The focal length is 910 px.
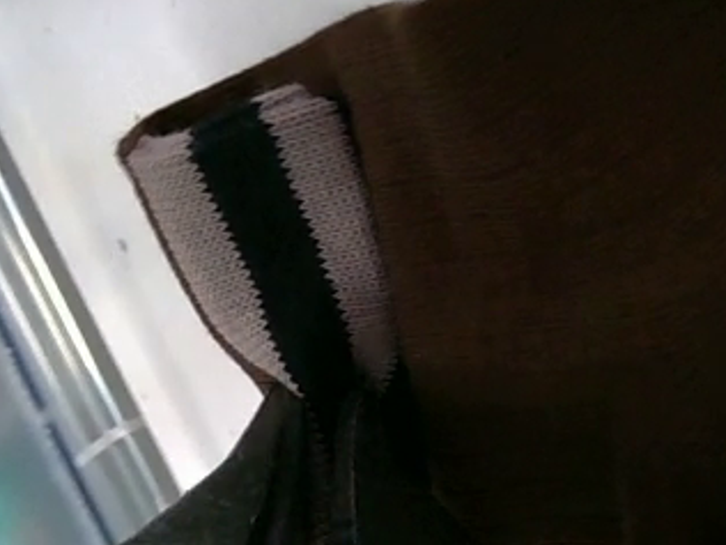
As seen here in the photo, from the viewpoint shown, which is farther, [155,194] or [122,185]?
[122,185]

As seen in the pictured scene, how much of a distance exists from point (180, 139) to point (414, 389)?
5.0 cm

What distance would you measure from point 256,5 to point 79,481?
0.777ft

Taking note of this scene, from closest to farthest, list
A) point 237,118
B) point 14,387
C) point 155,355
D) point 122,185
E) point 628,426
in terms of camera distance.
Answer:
1. point 628,426
2. point 237,118
3. point 122,185
4. point 155,355
5. point 14,387

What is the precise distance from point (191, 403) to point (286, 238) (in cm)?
11.8

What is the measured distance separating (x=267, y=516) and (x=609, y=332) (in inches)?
1.79

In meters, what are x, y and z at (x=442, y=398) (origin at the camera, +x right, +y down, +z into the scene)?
(0.011, 0.018, 0.130)

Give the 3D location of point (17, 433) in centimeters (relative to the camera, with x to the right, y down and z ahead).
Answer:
(-14.6, 6.8, 37.9)

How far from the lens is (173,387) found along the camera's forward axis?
0.790 ft

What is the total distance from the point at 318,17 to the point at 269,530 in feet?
0.277

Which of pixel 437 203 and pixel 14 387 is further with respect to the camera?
pixel 14 387

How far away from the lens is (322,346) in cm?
13.4

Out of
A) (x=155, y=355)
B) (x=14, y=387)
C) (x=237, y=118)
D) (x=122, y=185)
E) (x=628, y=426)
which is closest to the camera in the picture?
(x=628, y=426)

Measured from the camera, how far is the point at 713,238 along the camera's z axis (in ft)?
0.309

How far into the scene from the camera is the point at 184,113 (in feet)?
0.466

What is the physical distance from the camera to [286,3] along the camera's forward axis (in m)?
0.145

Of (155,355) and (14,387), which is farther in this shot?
(14,387)

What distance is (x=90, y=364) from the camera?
28.2cm

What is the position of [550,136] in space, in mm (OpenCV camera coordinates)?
(22, -16, 106)

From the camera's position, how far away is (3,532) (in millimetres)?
492

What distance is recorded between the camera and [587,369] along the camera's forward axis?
0.110 meters

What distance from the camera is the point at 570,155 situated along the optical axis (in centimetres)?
10.5

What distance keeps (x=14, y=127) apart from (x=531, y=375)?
0.641 ft
